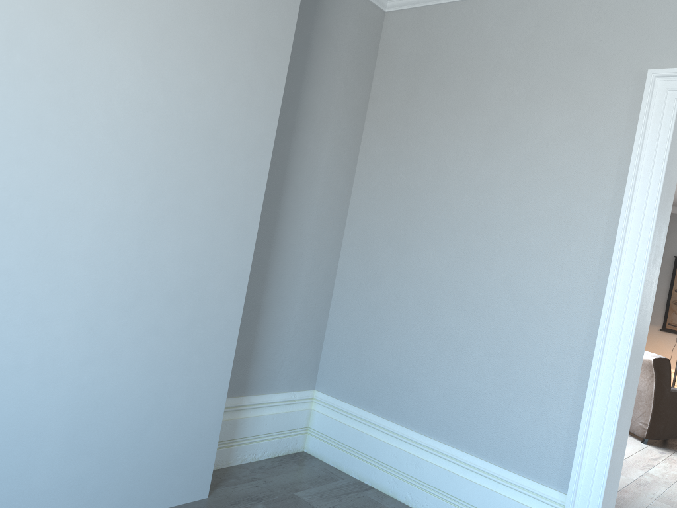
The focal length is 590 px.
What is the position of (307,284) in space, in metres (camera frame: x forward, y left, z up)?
(3.34, 0.18, -0.20)

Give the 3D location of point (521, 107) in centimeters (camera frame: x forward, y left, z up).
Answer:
(287, -90, 70)

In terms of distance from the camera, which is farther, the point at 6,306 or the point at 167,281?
the point at 167,281

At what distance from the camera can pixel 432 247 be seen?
3.11m

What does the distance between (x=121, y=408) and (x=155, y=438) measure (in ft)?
0.74

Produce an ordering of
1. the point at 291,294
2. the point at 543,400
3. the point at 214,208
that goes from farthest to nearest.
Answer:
1. the point at 291,294
2. the point at 543,400
3. the point at 214,208

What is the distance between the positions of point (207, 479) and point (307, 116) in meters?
1.87

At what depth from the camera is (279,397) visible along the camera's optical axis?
3.28 meters

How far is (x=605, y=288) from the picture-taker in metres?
2.52

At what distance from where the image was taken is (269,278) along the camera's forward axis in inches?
123

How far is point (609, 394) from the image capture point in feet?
8.03

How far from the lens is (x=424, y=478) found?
2928 millimetres

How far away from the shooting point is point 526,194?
2.80m

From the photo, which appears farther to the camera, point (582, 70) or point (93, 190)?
point (582, 70)

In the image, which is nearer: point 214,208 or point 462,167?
point 214,208

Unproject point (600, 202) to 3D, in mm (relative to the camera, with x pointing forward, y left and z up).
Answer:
(2578, -1153, 211)

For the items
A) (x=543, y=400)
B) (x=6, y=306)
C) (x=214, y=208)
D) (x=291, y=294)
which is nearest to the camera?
(x=6, y=306)

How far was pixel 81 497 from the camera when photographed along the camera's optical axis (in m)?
2.19

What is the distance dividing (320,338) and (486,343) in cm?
105

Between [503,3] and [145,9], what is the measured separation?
1.82 m

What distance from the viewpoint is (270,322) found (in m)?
3.16

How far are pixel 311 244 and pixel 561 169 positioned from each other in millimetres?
1374

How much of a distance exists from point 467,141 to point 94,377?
2.07 m
